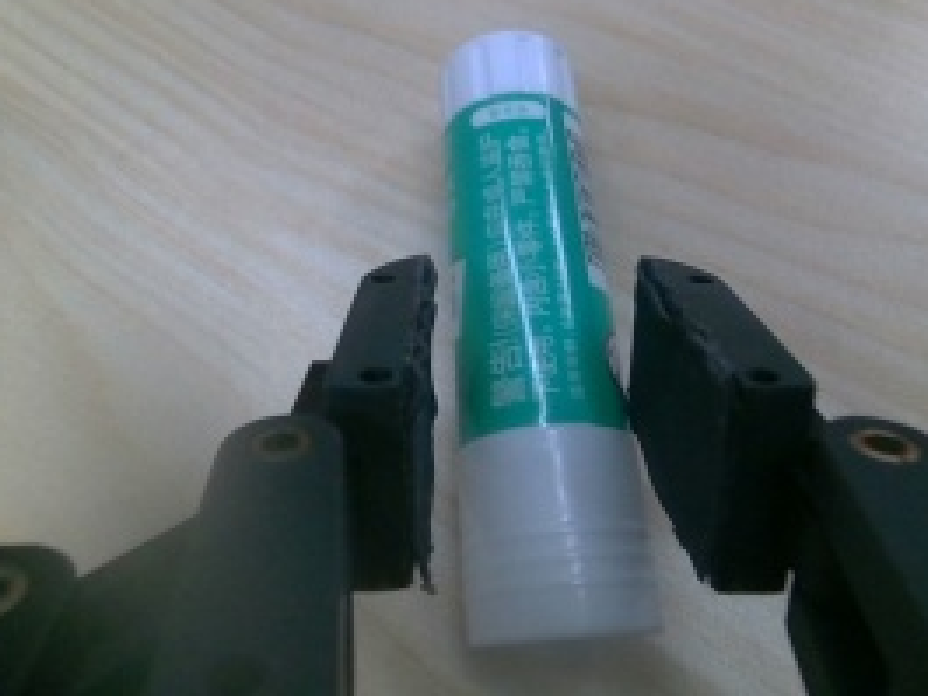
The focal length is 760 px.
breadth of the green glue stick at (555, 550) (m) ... 0.02
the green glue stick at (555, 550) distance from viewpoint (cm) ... 8
